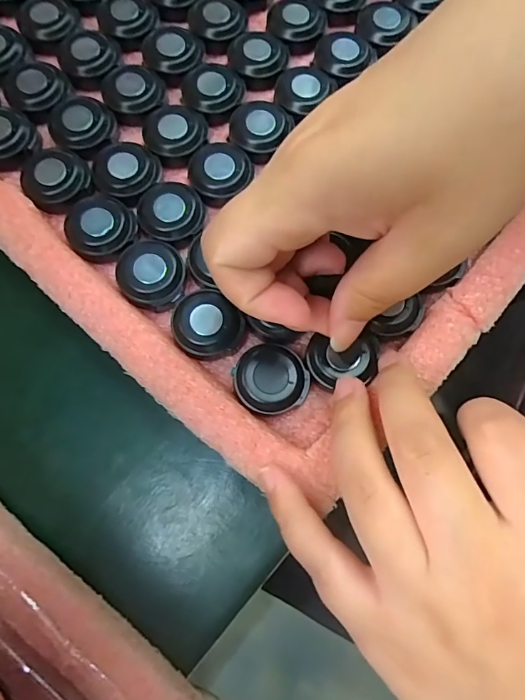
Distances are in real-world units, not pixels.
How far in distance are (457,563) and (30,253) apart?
0.20 meters

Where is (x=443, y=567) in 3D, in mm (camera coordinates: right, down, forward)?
(52, 63, 133)

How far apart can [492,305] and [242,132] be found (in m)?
0.14

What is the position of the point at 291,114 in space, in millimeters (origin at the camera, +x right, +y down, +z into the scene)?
(14, -114, 223)

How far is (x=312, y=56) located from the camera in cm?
24.1

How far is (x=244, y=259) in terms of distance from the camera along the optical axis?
145 millimetres

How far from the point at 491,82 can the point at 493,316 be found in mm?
100

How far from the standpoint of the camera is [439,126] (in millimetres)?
117

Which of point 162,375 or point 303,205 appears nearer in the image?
point 303,205

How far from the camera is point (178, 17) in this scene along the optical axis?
0.24 metres

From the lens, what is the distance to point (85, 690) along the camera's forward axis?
157 millimetres

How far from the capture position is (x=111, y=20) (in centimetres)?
23.3

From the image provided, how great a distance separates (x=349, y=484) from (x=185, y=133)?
17.3 centimetres

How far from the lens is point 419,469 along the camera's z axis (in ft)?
0.46

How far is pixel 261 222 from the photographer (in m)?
0.14

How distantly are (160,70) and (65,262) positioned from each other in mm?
112

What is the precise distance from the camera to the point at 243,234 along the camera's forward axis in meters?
0.14

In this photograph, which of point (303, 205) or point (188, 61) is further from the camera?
point (188, 61)

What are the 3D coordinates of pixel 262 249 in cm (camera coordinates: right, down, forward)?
(0.0, -3.1, 14.1)

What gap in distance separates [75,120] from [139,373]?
127 millimetres

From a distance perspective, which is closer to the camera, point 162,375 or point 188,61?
point 162,375

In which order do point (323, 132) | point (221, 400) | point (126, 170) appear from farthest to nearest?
point (126, 170) → point (221, 400) → point (323, 132)

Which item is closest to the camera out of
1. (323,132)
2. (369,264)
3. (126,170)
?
(323,132)
